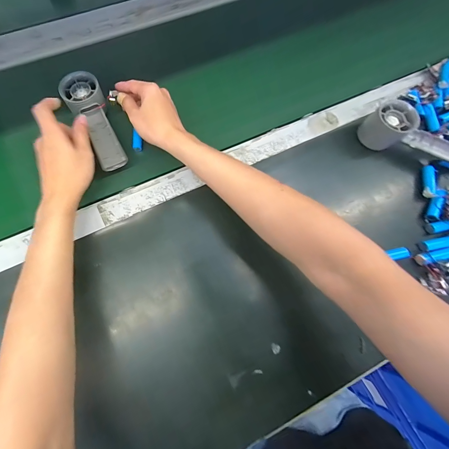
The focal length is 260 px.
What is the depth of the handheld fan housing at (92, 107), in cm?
39.1
